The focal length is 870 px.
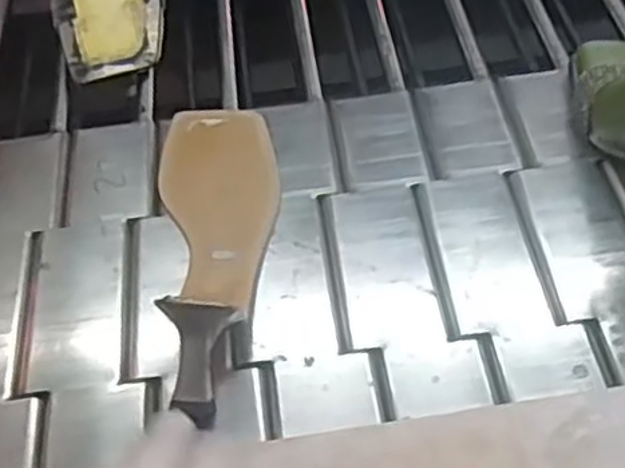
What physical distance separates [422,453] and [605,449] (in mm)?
84

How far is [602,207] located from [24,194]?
0.390 m

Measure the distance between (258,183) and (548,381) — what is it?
229 mm

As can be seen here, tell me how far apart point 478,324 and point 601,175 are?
0.506 feet

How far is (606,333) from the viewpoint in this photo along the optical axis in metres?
0.503

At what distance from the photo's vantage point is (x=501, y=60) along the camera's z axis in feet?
3.333

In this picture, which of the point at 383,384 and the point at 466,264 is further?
the point at 466,264

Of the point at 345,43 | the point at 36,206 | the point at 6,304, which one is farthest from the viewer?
the point at 345,43

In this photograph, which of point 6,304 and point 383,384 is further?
point 6,304

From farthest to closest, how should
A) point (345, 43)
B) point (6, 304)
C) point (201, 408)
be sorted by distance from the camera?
point (345, 43) → point (6, 304) → point (201, 408)

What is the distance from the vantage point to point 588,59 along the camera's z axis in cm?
61.9

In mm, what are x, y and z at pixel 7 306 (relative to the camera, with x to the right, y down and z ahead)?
(-189, 45, 537)

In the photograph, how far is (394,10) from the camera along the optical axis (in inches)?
42.10

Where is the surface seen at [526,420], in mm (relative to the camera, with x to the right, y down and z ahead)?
(100, 88, 410)

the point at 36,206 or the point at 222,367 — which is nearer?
the point at 222,367

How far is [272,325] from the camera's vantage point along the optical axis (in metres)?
0.519

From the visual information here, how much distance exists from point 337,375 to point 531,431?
0.406ft

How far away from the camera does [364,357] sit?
19.72 inches

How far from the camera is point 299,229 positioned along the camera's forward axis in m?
0.566

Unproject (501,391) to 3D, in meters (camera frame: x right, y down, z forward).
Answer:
(0.105, 0.087, 0.485)

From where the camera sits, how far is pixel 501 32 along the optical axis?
1.010 metres

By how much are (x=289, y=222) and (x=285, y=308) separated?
0.068 meters

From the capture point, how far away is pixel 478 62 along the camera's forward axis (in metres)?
0.664
